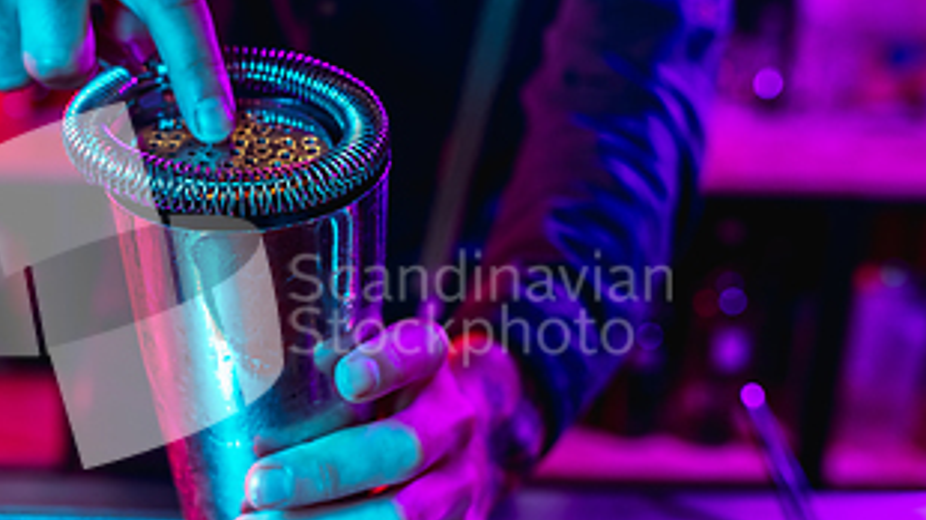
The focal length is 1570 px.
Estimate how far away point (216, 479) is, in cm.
52.2
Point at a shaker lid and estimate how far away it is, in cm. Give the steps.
Pixel: (264, 147)
Opposite edges: (67, 141), (386, 138)
Apparent span = √((386 - 67)² + (141 - 138)²) = 319 px
Real span ≈ 9.8 cm
Depth = focal length · real span / apparent span = 1570 · 9.8 / 319 = 48.2 cm
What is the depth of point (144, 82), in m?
0.518
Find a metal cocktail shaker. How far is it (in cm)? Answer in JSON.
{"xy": [243, 267], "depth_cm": 47.1}
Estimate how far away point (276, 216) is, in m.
0.460
